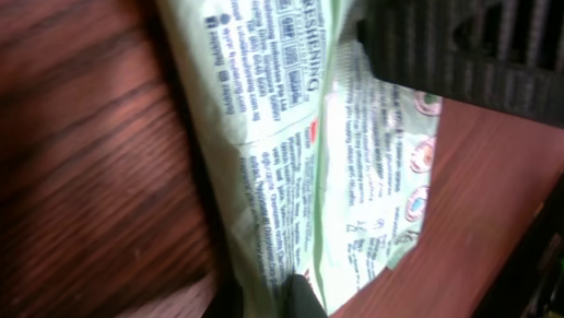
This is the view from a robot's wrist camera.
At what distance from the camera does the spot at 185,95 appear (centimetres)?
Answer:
~8.2 cm.
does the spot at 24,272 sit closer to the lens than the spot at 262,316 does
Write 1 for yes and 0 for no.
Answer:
1
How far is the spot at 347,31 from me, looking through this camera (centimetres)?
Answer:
~9.5 cm.
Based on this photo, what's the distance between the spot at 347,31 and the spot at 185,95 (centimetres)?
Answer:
~4.6 cm.
